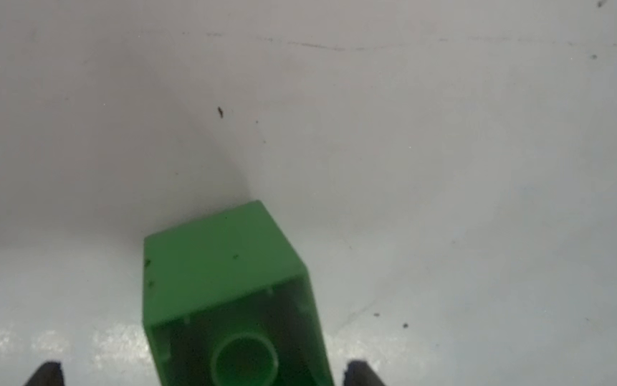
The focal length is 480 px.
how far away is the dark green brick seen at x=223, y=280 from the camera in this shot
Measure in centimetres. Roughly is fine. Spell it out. Ten centimetres
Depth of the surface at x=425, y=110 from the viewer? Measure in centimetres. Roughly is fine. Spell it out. Fourteen centimetres
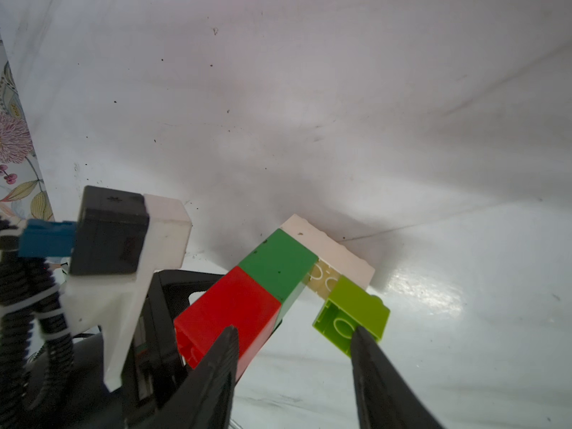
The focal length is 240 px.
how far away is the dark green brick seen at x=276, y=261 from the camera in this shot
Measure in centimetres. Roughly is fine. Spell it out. Fifteen centimetres
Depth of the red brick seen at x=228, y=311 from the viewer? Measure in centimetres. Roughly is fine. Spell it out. Thirteen centimetres
